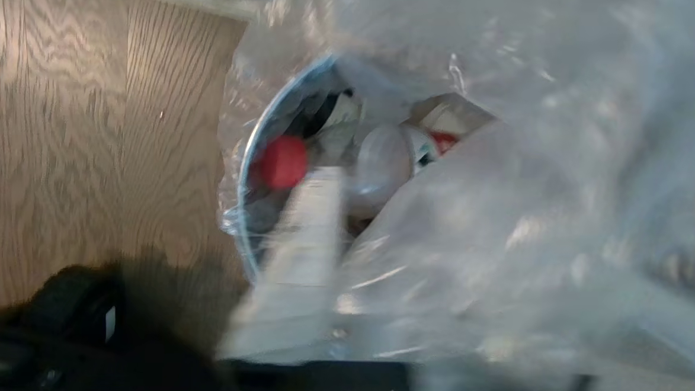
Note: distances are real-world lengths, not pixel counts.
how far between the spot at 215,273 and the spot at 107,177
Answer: 8.2 in.
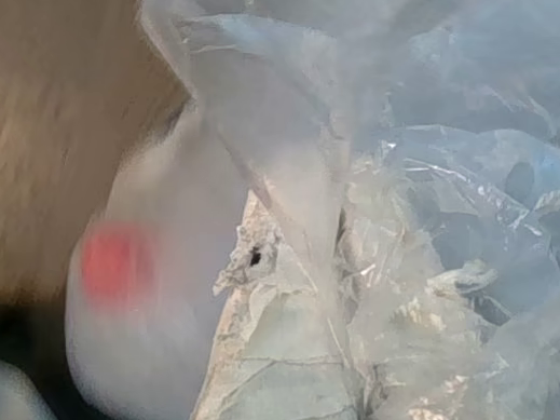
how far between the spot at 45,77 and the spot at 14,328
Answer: 11.3 in.
